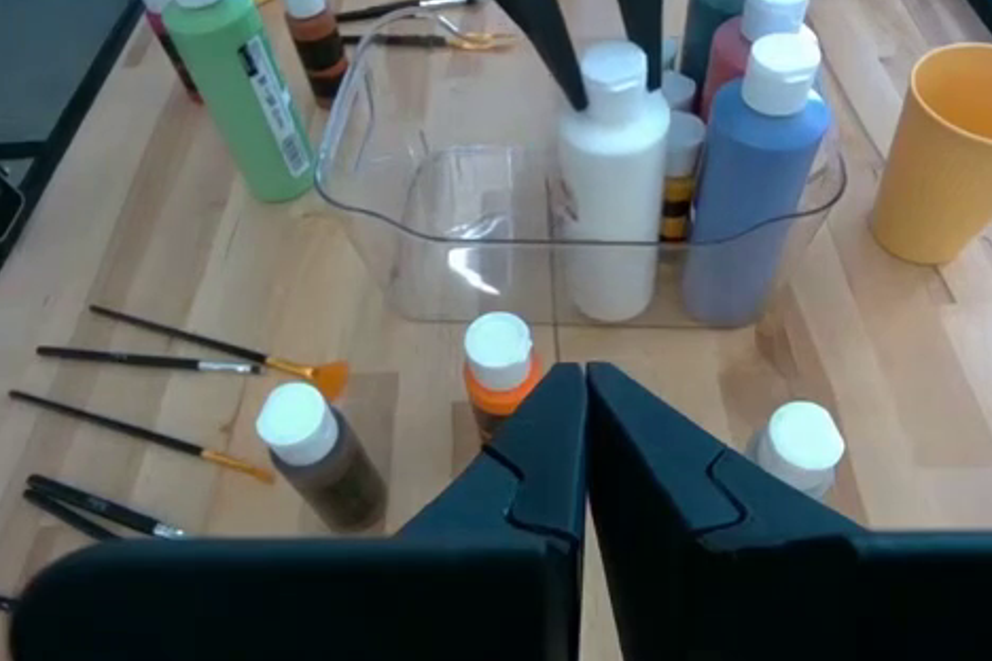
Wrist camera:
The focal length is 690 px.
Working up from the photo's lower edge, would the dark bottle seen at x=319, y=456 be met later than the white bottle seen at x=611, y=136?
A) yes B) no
B
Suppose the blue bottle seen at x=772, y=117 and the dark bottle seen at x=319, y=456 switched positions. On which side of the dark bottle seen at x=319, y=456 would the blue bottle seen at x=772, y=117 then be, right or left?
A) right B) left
B
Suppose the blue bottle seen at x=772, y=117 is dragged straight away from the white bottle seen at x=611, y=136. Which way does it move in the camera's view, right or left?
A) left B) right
B
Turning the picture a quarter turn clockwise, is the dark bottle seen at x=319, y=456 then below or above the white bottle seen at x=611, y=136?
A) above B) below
A
